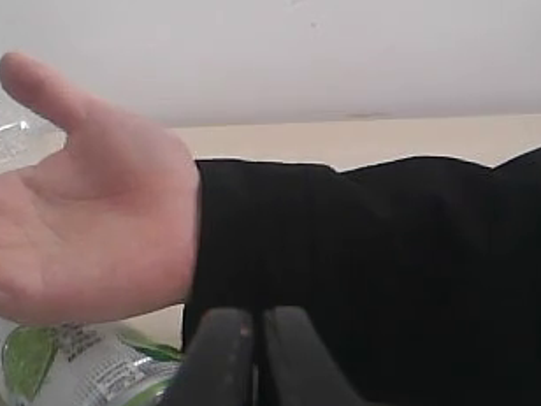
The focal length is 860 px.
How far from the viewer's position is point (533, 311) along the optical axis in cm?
29.5

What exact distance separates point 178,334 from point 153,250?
0.561 ft

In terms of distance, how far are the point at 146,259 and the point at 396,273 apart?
3.30 inches

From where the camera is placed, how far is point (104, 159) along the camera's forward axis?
11.81 inches

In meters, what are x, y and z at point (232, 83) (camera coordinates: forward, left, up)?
(0.678, 0.030, 0.094)

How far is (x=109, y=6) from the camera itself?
632 millimetres

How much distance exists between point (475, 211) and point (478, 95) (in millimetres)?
426

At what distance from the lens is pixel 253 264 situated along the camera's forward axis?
0.960 ft

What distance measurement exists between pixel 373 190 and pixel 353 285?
3.7 cm

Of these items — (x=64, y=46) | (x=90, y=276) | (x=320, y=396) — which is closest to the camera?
(x=320, y=396)

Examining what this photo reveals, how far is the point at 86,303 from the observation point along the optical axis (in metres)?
0.28

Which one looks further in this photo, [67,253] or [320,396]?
[67,253]

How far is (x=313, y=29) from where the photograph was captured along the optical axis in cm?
65.6

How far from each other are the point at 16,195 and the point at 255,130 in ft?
1.22

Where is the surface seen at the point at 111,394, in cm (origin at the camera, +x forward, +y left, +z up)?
(31.0, 5.6, -6.7)

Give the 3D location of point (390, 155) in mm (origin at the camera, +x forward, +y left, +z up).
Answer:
(630, -87, 35)

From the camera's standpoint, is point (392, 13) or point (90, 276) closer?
point (90, 276)

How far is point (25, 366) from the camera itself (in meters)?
0.34

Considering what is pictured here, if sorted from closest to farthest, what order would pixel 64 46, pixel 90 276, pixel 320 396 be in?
pixel 320 396 → pixel 90 276 → pixel 64 46

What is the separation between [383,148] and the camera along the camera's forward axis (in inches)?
25.24

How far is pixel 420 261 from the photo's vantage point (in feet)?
0.97

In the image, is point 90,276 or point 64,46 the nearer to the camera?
point 90,276
